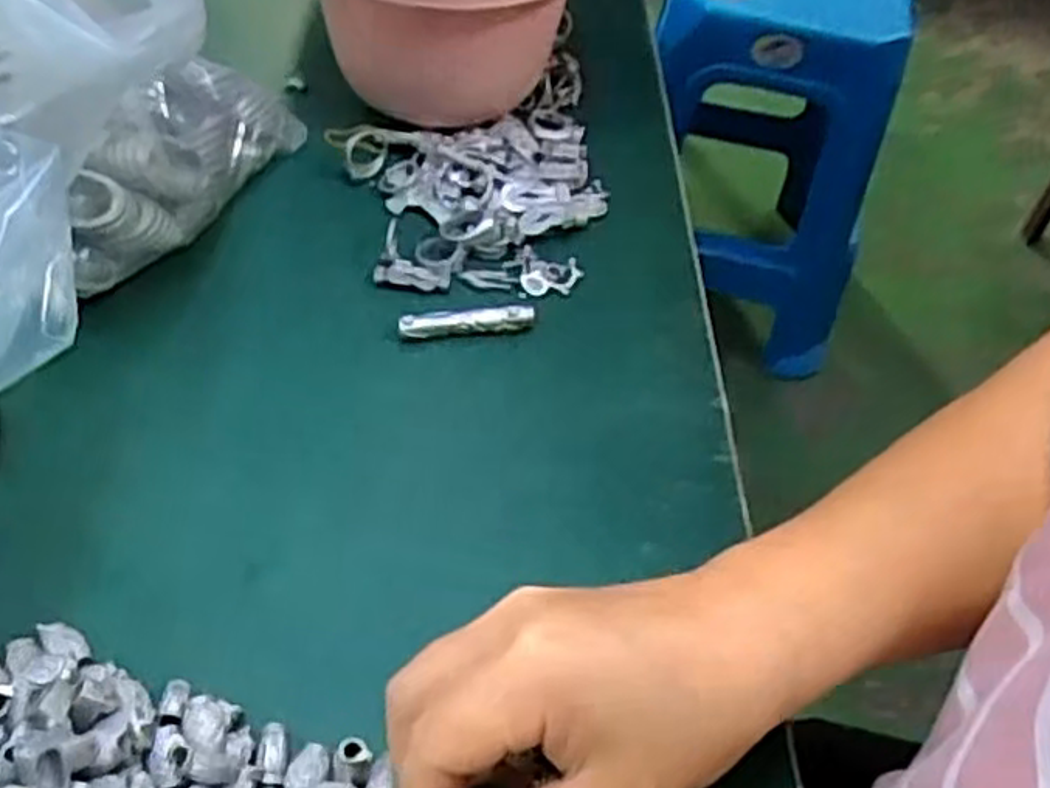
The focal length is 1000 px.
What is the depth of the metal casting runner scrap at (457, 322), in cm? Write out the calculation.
Edges: (397, 328), (535, 317)
True size ≈ 6.2 cm
Size in pixels = √((535 − 397)² + (328 − 317)²) = 138 px
Depth = focal length × true size / size in pixels = 1000 × 6.2 / 138 = 44.9 cm
